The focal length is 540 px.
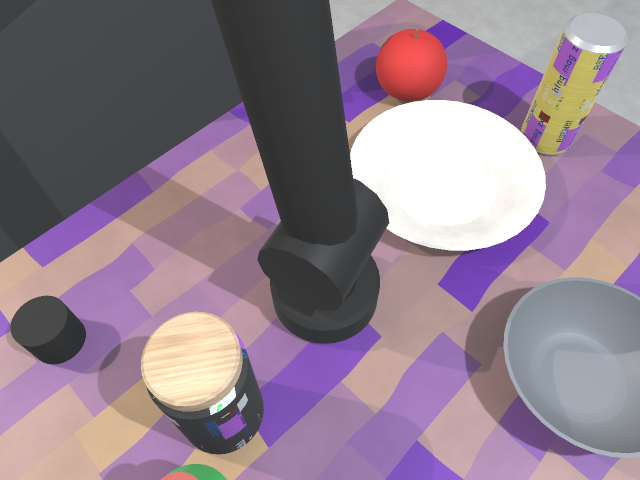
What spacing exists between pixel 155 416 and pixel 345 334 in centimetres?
16.2

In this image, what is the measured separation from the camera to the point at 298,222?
0.346 meters

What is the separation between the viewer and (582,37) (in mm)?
458

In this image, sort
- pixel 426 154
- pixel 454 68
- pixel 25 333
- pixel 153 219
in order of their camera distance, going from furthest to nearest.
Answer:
pixel 454 68 > pixel 426 154 > pixel 153 219 > pixel 25 333

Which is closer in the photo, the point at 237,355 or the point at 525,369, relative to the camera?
the point at 237,355

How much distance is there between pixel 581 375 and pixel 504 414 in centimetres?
7.2

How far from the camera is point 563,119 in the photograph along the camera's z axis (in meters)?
0.518

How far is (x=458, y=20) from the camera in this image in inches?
76.51

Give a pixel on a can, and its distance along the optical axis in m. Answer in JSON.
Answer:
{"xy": [573, 81], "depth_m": 0.482}

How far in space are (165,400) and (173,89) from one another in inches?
30.09

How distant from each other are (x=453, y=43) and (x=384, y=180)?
0.240m

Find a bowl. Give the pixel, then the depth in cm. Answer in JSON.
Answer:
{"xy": [579, 362], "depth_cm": 43.9}

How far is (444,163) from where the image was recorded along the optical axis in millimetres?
554

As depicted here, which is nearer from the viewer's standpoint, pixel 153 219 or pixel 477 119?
pixel 153 219

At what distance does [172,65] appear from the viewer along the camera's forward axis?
0.926 meters

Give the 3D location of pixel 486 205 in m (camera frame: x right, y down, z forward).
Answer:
(0.161, -0.033, 0.525)

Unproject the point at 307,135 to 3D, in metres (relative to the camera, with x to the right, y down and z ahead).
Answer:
(-0.007, -0.055, 0.286)

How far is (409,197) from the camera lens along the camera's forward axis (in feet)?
1.743

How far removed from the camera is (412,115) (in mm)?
572
